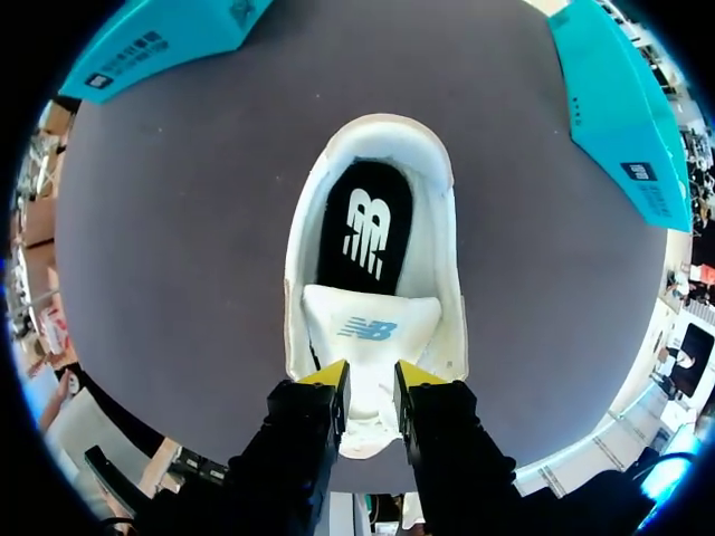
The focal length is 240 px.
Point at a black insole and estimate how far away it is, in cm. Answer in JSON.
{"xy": [369, 209], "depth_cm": 14.9}
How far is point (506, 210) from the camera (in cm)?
19.9
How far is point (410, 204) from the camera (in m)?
0.149
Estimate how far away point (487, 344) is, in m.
0.233
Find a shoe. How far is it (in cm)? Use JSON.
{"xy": [373, 296], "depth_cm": 10.6}
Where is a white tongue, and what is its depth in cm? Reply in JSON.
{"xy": [371, 329], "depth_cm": 10.8}
